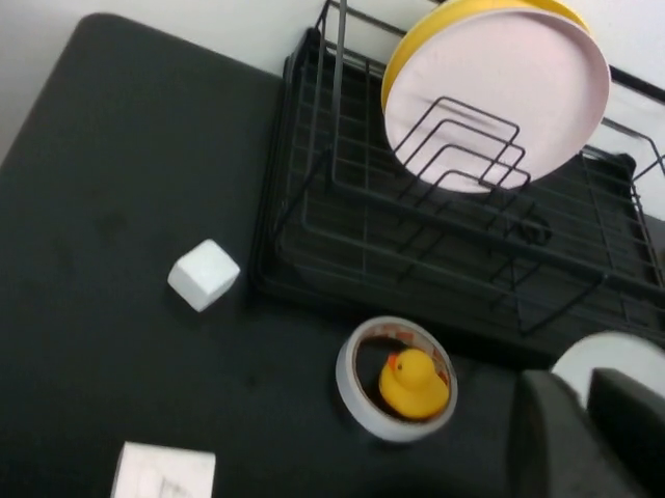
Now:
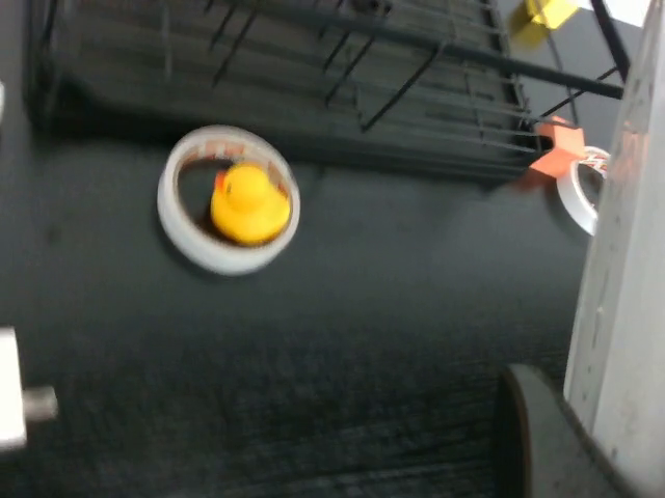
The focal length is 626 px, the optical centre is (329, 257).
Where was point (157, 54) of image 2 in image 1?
[355, 252]
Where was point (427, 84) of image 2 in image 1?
[584, 304]
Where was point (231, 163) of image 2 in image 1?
[401, 345]
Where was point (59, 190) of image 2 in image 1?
[265, 347]
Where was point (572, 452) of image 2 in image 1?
on the gripper
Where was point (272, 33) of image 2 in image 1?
[447, 245]
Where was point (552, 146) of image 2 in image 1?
out of view
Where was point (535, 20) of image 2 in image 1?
out of view
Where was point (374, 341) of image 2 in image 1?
out of view
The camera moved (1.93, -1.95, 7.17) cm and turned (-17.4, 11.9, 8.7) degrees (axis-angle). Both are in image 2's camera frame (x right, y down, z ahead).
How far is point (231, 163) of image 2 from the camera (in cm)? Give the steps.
Match in image 1: (401, 345)
Lens distortion: small
With the camera's turn undone = (401, 345) rotated by (17.4, -11.9, -8.7) degrees = (268, 151)
Disparity in x = 268 − 231 = 37 px
Pixels from centre = 268 − 329 = -61 px
Depth = (focal length × move right − pixels from centre × move ahead) / disparity = (626 × 1.93 − (-61) × 7.17) / 37 = (1208.18 − (-437.37)) / 37 = 1645.55 / 37 = 44.5 cm
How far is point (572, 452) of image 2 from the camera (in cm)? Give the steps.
Match in image 1: it moves with the camera, so can't triangulate
Depth ≈ 8.1 cm
